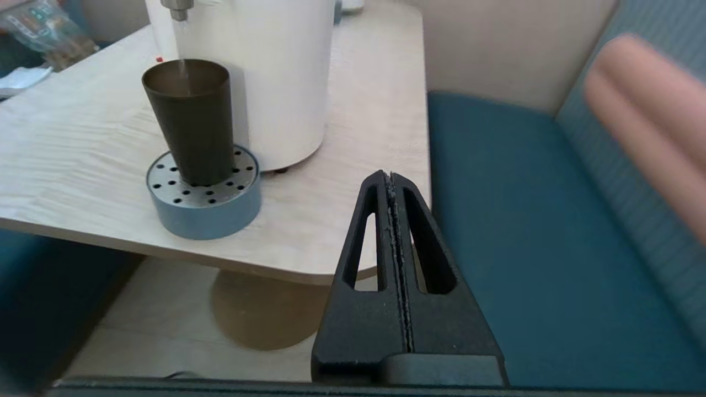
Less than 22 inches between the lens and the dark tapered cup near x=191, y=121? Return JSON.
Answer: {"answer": true}
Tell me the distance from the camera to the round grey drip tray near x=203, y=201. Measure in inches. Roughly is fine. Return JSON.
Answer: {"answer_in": 15}
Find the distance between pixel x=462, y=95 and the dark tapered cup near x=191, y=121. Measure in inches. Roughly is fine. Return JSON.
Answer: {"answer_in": 51}
